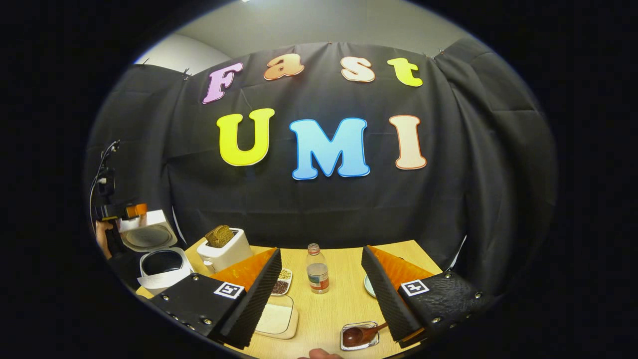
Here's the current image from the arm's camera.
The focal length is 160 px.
point (298, 226) z distance from camera = 76.2 centimetres
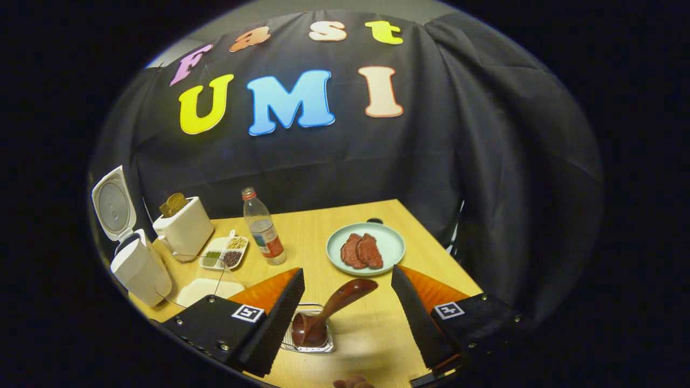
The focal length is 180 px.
point (207, 130) z distance from camera = 54.7 centimetres
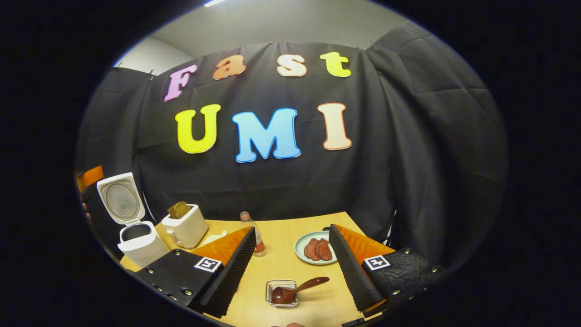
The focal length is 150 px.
point (201, 250) z distance from camera = 7.9 centimetres
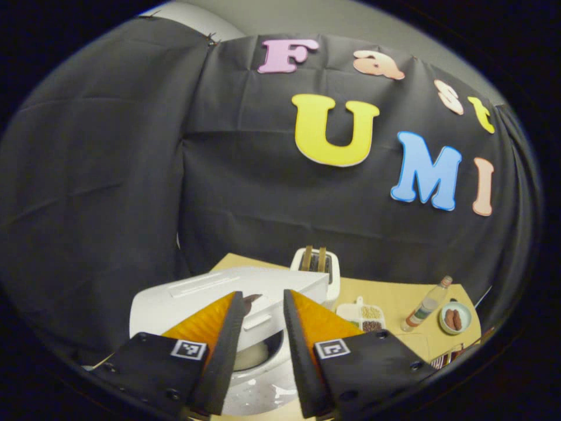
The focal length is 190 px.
point (263, 124) z distance from camera = 70.3 centimetres
